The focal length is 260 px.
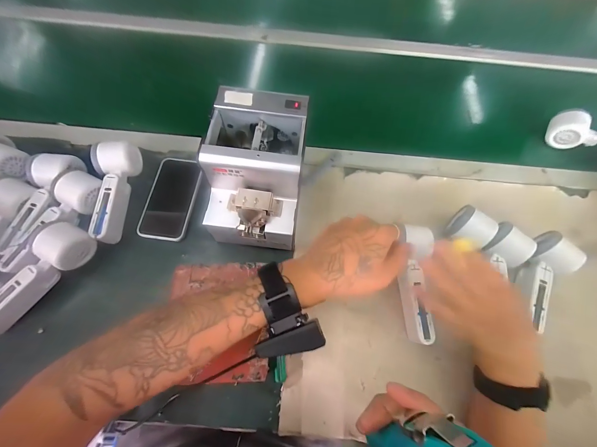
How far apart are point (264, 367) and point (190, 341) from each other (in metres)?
0.122

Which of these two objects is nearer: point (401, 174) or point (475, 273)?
point (475, 273)

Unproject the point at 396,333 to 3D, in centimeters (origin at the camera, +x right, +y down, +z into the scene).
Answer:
(13.9, 15.6, 37.0)

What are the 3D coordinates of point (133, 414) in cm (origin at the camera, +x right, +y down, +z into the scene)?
(-19.9, 23.1, 31.6)

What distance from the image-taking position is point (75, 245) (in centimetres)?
36.8

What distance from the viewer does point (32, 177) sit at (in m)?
0.385

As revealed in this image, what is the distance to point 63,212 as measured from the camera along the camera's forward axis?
1.224 feet

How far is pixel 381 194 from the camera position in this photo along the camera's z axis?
456mm

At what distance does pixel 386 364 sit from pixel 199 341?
25.4cm

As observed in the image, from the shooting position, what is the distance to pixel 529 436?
29.6 cm

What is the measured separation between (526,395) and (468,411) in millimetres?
75

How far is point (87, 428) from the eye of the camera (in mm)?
202

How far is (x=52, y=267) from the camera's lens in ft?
1.155

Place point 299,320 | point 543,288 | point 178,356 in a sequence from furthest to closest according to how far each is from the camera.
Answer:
point 543,288 > point 299,320 > point 178,356

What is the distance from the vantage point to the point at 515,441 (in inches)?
11.62

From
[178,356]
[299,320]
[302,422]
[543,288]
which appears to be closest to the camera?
[178,356]

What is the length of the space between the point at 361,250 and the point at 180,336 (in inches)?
7.42

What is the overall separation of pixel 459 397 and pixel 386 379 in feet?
0.289

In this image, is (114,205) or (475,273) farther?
(114,205)

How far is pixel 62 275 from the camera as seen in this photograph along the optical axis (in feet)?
1.208

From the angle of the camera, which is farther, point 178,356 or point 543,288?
point 543,288

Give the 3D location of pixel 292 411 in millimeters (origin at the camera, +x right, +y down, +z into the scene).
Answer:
(-8, 239, 332)

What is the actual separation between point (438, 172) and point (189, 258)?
464 mm
